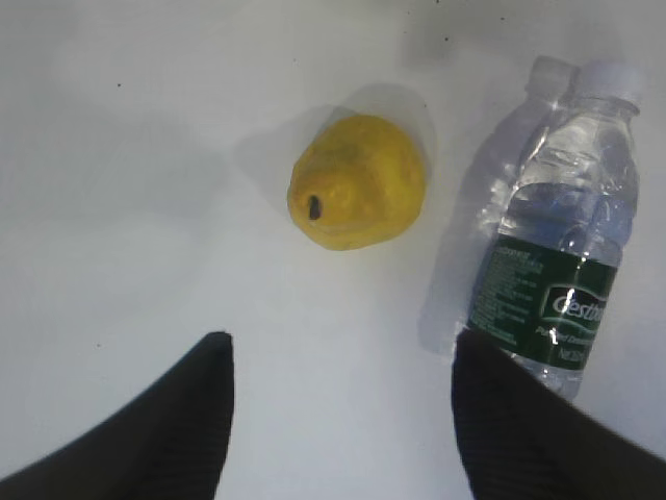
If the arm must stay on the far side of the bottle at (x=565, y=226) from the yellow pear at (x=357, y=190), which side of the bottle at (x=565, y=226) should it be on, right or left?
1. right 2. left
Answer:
1. right
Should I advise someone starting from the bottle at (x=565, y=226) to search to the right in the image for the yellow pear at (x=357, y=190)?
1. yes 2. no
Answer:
2. no
